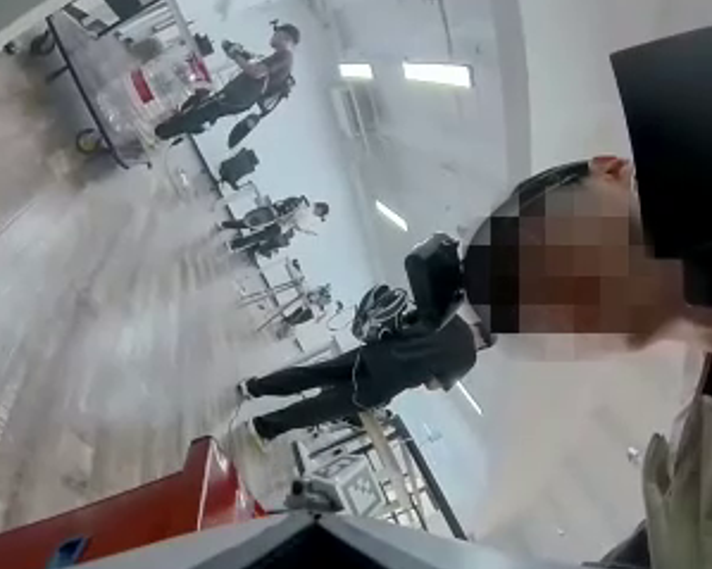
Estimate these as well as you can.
Camera distance of pixel x=208, y=498 (meters)? Answer in JSON. -> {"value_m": 0.18}
Find the distance between pixel x=553, y=89 and pixel x=344, y=408. Measure in meters. Answer in JSON. -> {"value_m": 2.19}
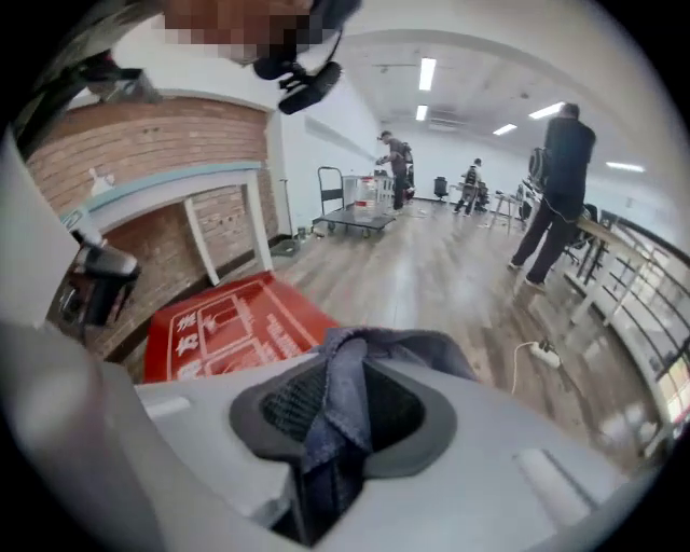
Camera distance of pixel x=273, y=283 (meters)? Answer in JSON. -> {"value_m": 0.22}
Find the distance between pixel x=346, y=243 and pixel x=457, y=220. Measure in meters. Answer in JSON. -> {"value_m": 2.87}
